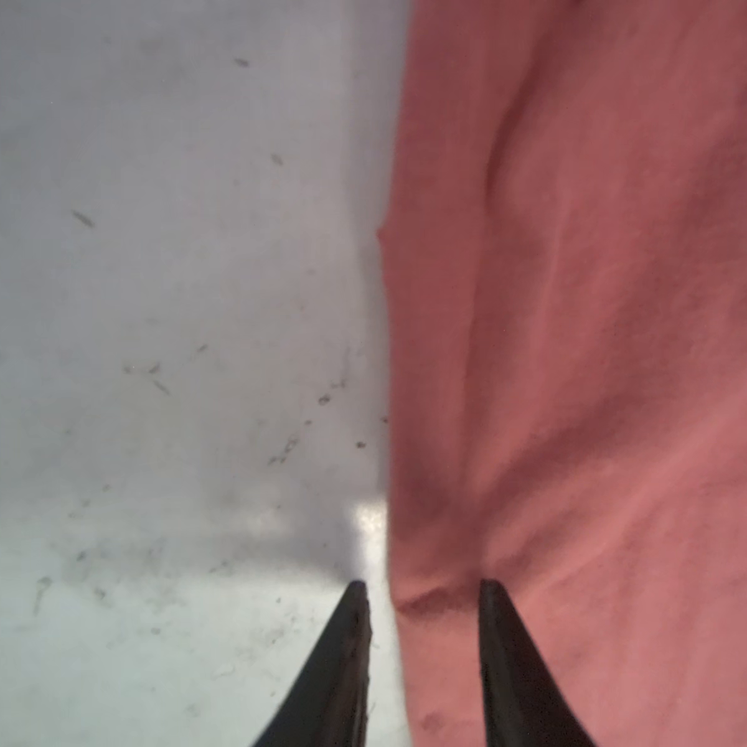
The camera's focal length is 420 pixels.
The separation between the fingertips and the red cloth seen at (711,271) measures 9.1 cm.
